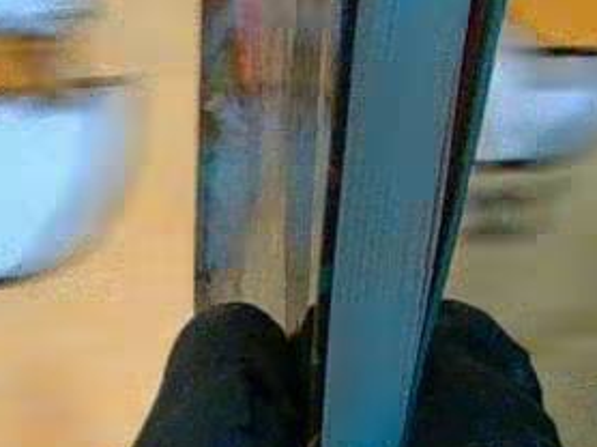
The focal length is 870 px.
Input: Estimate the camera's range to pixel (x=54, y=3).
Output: 45.0 cm
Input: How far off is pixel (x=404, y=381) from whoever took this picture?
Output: 6.7 cm
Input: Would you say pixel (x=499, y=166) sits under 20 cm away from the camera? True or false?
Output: false
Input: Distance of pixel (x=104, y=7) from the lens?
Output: 44.3 cm
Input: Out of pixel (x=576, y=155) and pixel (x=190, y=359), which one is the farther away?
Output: pixel (x=576, y=155)
